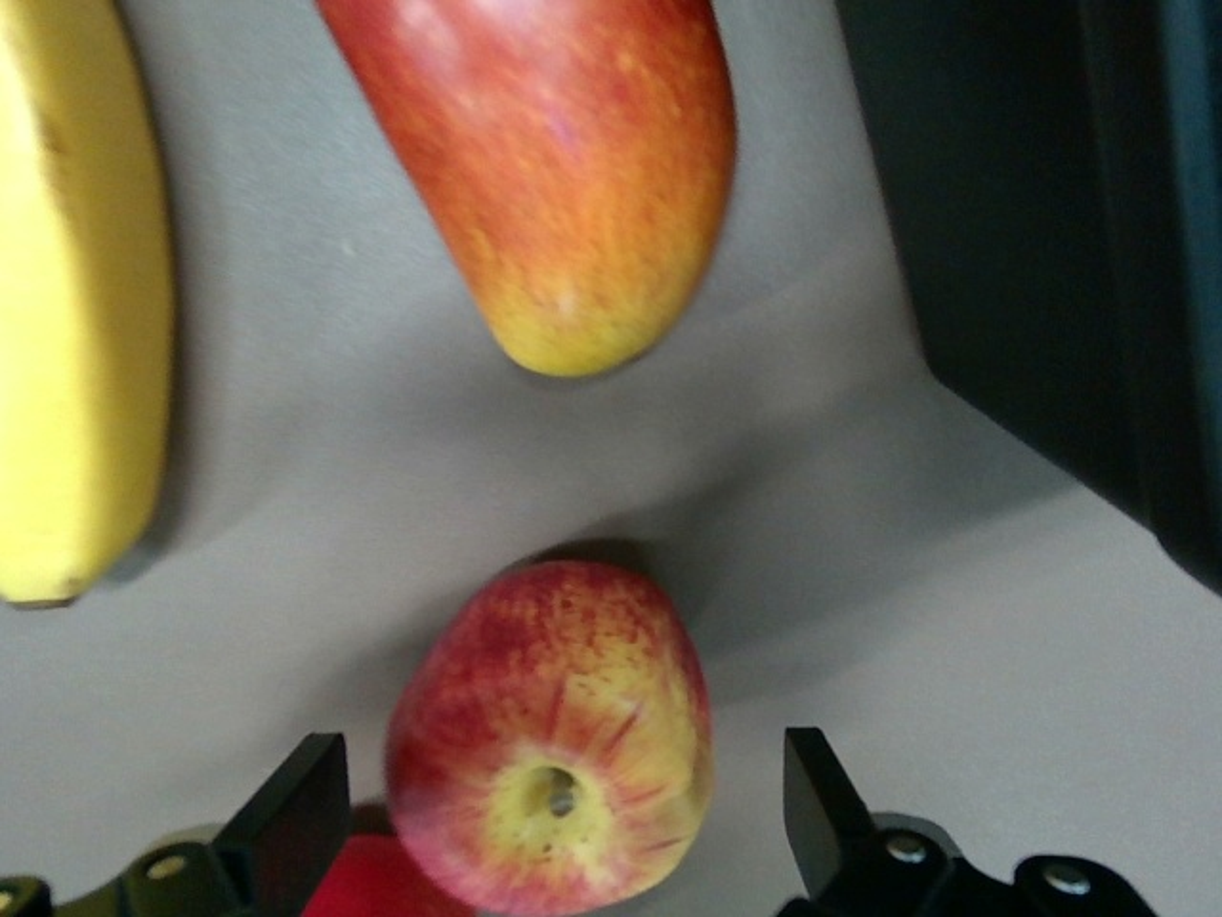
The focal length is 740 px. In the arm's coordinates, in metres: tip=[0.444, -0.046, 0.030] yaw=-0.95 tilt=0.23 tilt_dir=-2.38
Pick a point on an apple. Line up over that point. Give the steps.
Apple: pixel (550, 755)
Going straight down, the gripper lands at: (570, 746)
Error right in the image ≈ -0.003 m
Error up in the image ≈ 0.012 m
Image right, in the arm's axes = (cos(yaw), sin(yaw)) = (cos(-0.95), sin(-0.95)) = (0.582, -0.813)
Image up, in the arm's axes = (-sin(yaw), cos(yaw)) = (0.813, 0.582)
Move = error right * image right + error up * image up = -0.003 * (0.582, -0.813) + 0.012 * (0.813, 0.582) = (0.008, 0.009) m
Goal = tip + move = (0.444, -0.046) + (0.008, 0.009) = (0.452, -0.037) m
Distance to move = sqrt(0.008^2 + 0.009^2) = 0.012 m
Lined up before the move (within 0.02 m)? 0.012 < 0.02, so yes
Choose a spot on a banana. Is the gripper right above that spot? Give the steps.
Banana: pixel (77, 308)
Going straight down, the gripper lands at: (570, 746)
Error right in the image ≈ -0.089 m
Error up in the image ≈ 0.098 m
Image right, in the arm's axes = (cos(yaw), sin(yaw)) = (cos(-0.95), sin(-0.95)) = (0.582, -0.813)
Image up, in the arm's axes = (-sin(yaw), cos(yaw)) = (0.813, 0.582)
Move = error right * image right + error up * image up = -0.089 * (0.582, -0.813) + 0.098 * (0.813, 0.582) = (0.028, 0.129) m
Goal = tip + move = (0.444, -0.046) + (0.028, 0.129) = (0.472, 0.083) m
Distance to move = sqrt(0.028^2 + 0.129^2) = 0.132 m
Lined up (within 0.02 m)? 0.132 >= 0.02, so no
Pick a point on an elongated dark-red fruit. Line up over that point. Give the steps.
Elongated dark-red fruit: pixel (556, 172)
Going straight down, the gripper lands at: (570, 746)
Error right in the image ≈ 0.003 m
Error up in the image ≈ 0.117 m
Image right, in the arm's axes = (cos(yaw), sin(yaw)) = (cos(-0.95), sin(-0.95)) = (0.582, -0.813)
Image up, in the arm's axes = (-sin(yaw), cos(yaw)) = (0.813, 0.582)
Move = error right * image right + error up * image up = 0.003 * (0.582, -0.813) + 0.117 * (0.813, 0.582) = (0.097, 0.066) m
Goal = tip + move = (0.444, -0.046) + (0.097, 0.066) = (0.541, 0.020) m
Distance to move = sqrt(0.097^2 + 0.066^2) = 0.117 m
Lined up before the move (within 0.02 m)? 0.117 >= 0.02, so no
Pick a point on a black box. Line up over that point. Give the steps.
Black box: pixel (1070, 251)
Going straight down, the gripper lands at: (570, 746)
Error right in the image ≈ 0.073 m
Error up in the image ≈ 0.105 m
Image right, in the arm's axes = (cos(yaw), sin(yaw)) = (cos(-0.95), sin(-0.95)) = (0.582, -0.813)
Image up, in the arm's axes = (-sin(yaw), cos(yaw)) = (0.813, 0.582)
Move = error right * image right + error up * image up = 0.073 * (0.582, -0.813) + 0.105 * (0.813, 0.582) = (0.128, 0.002) m
Goal = tip + move = (0.444, -0.046) + (0.128, 0.002) = (0.572, -0.044) m
Distance to move = sqrt(0.128^2 + 0.002^2) = 0.128 m
Lined up before the move (within 0.02 m)? 0.128 >= 0.02, so no
